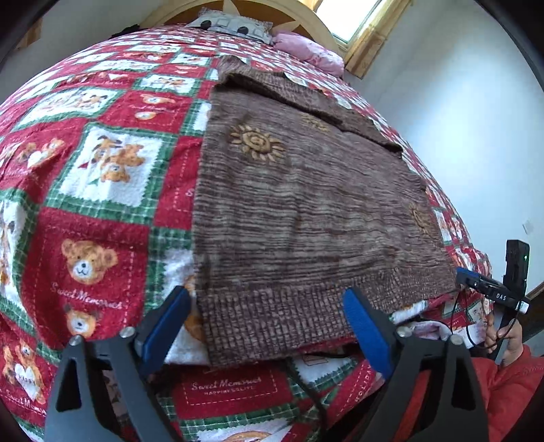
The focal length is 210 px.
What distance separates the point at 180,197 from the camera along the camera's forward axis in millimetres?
126

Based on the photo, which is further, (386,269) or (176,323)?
(386,269)

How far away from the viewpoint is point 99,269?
0.289ft

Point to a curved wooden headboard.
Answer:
(272, 10)

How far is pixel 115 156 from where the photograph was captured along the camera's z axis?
118 millimetres

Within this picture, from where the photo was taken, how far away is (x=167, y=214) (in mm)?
116

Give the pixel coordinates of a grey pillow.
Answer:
(231, 24)

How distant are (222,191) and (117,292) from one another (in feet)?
0.312

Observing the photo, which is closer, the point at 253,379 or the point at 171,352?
the point at 171,352

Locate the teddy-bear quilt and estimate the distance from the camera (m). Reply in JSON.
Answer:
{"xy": [101, 217], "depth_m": 0.094}

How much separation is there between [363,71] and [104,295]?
2348 millimetres

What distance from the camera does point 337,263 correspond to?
0.152 m

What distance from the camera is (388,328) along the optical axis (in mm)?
68

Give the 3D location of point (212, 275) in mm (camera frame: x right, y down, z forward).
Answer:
(-29, 24, 111)

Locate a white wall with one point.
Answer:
[458, 119]

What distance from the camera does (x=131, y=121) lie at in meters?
0.144

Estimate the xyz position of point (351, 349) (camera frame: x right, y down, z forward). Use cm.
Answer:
(8.0, 10.9, 15.9)

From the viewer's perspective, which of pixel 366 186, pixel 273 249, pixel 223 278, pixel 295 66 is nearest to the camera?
pixel 223 278

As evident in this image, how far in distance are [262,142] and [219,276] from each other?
13.9 cm

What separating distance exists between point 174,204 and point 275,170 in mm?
93

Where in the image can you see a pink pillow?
(306, 51)

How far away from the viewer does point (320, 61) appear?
1.085 m

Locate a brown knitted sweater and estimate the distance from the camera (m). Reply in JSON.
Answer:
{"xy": [299, 203], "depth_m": 0.166}
